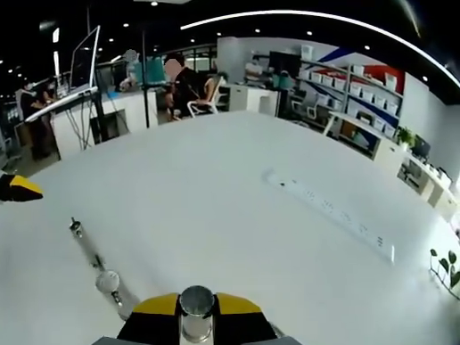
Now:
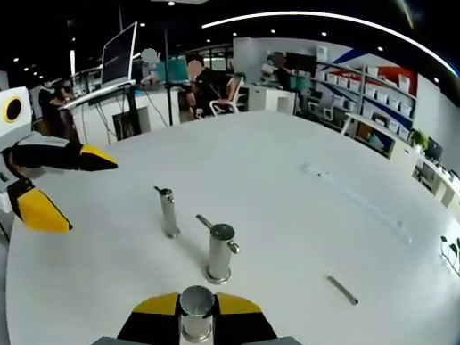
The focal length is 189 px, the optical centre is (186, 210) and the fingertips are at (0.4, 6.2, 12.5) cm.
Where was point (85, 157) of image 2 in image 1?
[14, 189]
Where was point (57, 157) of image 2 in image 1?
out of view
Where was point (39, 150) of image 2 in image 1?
out of view
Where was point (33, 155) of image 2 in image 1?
out of view
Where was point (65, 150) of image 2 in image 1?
out of view
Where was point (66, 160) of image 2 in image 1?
[1, 191]
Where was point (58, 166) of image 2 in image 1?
out of view
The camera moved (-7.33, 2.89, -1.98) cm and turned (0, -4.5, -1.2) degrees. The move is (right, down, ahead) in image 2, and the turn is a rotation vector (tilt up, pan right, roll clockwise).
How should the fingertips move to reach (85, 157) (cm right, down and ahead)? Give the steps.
Same point in image 1: (14, 189)
Lens distortion: too large to triangulate
Depth by eye ≈ 18.4 cm
Right of the camera ≈ -11.4 cm
Down from the camera ≈ -5.9 cm
Offset = (right, down, depth) - fingertips = (-11.4, -5.9, 18.4) - (0.4, 6.2, 12.5) = (-11.8, -12.1, 5.9) cm
Is that point where the fingertips would close? no
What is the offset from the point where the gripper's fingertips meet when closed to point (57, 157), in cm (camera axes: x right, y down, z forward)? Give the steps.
Same point in image 1: out of view, so can't triangulate
Depth by eye ≈ 17.1 cm
Right of the camera ≈ -14.6 cm
Down from the camera ≈ -6.0 cm
Offset = (right, down, depth) - fingertips = (-14.6, -6.0, 17.1) - (0.4, 6.2, 12.5) = (-15.0, -12.2, 4.6) cm
Is that point where the fingertips would close? no
